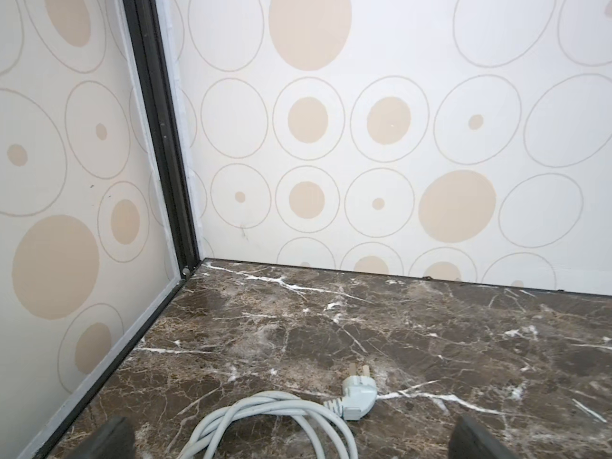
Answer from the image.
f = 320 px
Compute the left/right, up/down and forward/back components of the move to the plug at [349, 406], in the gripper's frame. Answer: right 0.056 m, down 0.156 m and forward 0.137 m
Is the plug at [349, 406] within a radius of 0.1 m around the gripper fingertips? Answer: nope
